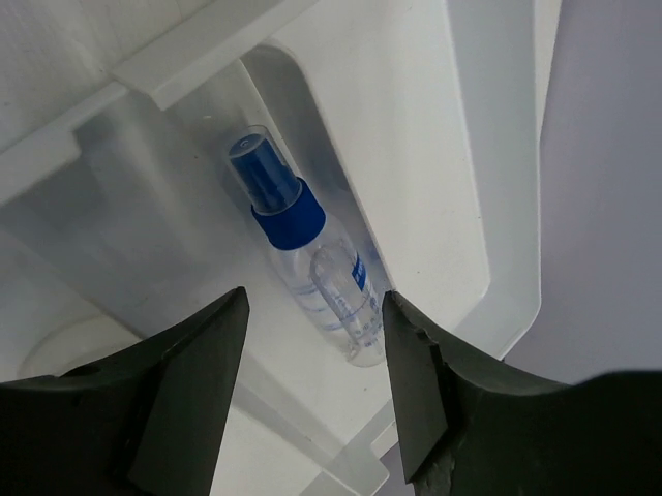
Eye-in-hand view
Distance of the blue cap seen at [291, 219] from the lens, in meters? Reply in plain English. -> The z-distance from the camera to the blue cap seen at [291, 219] is 0.138 meters.
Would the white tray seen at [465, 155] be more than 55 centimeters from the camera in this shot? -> No.
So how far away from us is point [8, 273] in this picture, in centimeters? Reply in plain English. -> The distance between the lens and point [8, 273] is 11.5 centimeters.
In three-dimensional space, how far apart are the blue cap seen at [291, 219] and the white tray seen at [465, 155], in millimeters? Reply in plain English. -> The distance from the blue cap seen at [291, 219] to the white tray seen at [465, 155] is 131 millimeters.
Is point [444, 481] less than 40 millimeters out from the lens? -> No.
